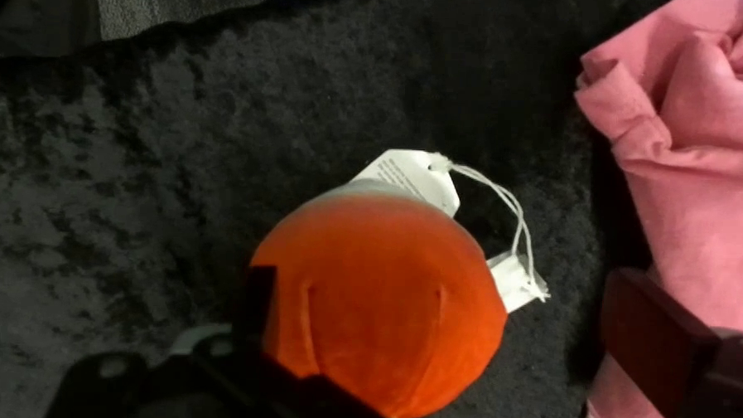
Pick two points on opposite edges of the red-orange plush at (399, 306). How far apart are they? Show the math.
Physical size ~ 8.0 cm
Endpoints: (262, 243), (495, 351)
Size in the image = sqrt((495 - 262)**2 + (351 - 243)**2) = 257 px
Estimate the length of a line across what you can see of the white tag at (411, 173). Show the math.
Physical size ~ 3.2 cm
Endpoints: (375, 160), (455, 190)
Size in the image = sqrt((455 - 375)**2 + (190 - 160)**2) = 85 px
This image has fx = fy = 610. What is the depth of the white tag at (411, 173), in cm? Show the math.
Depth = focal length * physical size / size in the image = 610 * 3.2 / 85 = 23.0 cm
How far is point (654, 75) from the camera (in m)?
0.207
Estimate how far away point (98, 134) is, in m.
0.212
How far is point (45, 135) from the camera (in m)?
0.211
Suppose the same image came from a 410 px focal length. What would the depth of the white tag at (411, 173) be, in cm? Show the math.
Depth = focal length * physical size / size in the image = 410 * 3.2 / 85 = 15.4 cm
